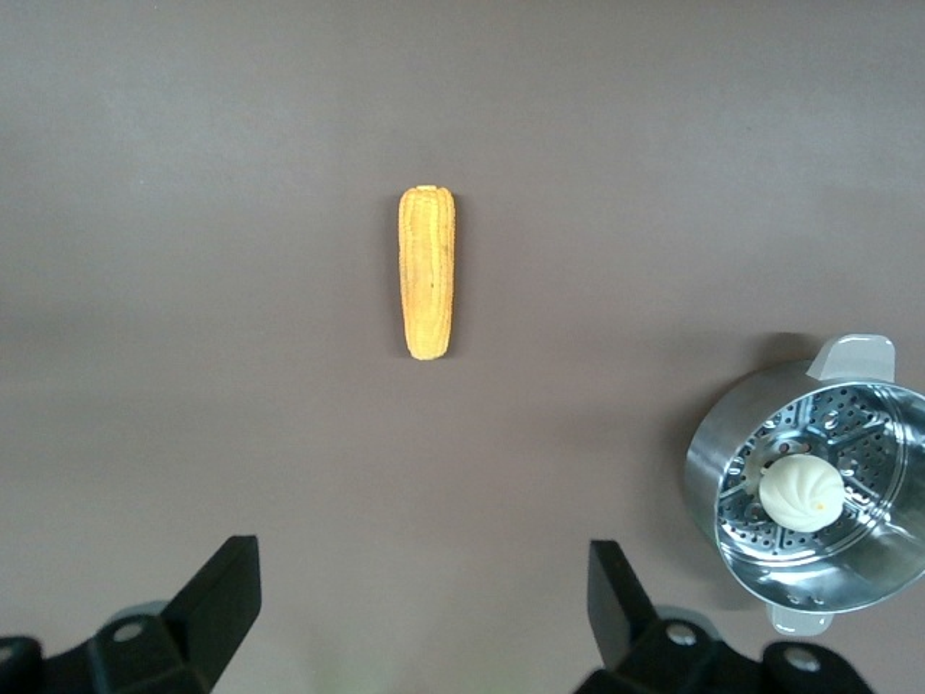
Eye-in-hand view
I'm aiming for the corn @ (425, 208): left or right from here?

Left.

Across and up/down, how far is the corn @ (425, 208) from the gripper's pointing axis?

It's 0.8 in left and 5.6 in up.

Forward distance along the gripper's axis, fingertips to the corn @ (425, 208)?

I'd say 13.2 in.

